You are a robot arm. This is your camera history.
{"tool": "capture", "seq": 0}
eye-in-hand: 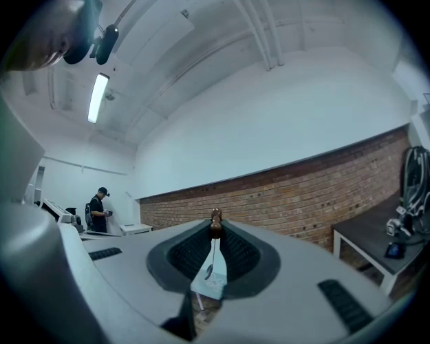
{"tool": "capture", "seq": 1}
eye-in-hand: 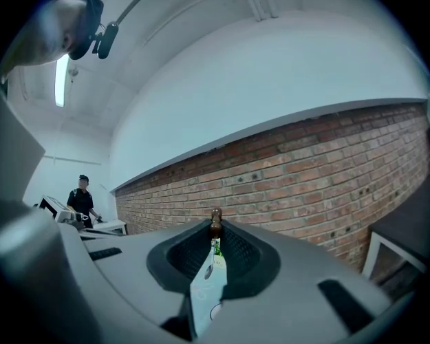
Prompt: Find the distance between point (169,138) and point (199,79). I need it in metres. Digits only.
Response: 0.53

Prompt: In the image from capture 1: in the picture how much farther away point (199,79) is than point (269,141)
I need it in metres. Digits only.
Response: 0.11

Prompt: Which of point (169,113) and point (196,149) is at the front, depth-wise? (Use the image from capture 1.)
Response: point (196,149)

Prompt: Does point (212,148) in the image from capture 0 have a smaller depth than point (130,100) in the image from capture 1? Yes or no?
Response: yes

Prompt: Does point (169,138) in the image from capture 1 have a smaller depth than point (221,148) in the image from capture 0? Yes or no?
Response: yes

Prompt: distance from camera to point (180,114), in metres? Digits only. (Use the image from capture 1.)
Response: 0.68

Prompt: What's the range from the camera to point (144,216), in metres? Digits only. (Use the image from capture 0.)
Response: 2.26

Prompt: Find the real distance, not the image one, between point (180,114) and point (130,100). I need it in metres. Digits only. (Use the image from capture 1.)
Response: 1.96

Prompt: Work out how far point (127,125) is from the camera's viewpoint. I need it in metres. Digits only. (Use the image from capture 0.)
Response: 2.04

